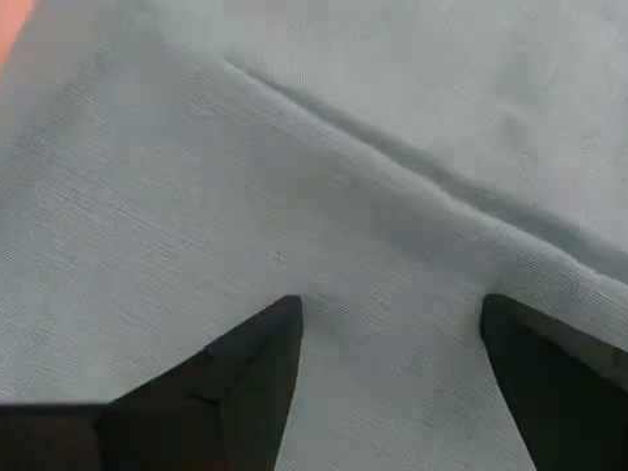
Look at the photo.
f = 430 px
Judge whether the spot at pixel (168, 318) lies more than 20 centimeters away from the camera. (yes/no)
no
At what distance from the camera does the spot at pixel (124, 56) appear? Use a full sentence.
The spot at pixel (124, 56) has a depth from the camera of 12.0 centimeters.
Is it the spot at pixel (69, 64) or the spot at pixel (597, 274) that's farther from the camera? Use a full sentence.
Comparing how far the spot at pixel (69, 64) and the spot at pixel (597, 274) are from the camera, the farther is the spot at pixel (69, 64).
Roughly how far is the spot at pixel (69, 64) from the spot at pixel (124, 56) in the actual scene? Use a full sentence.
A string stretched from the spot at pixel (69, 64) to the spot at pixel (124, 56) would measure 1.6 centimeters.
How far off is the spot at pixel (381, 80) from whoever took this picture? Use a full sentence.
In this image, the depth of the spot at pixel (381, 80) is roughly 11.0 centimeters.
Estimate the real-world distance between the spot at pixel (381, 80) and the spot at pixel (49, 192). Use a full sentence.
Between the spot at pixel (381, 80) and the spot at pixel (49, 192), the distance is 9.4 centimeters.
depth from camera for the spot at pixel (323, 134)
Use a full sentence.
Relative to the camera, the spot at pixel (323, 134) sits at a depth of 11.1 centimeters.
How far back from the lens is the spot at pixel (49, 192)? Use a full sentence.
From where the picture was taken, the spot at pixel (49, 192) is about 11.9 centimeters away.
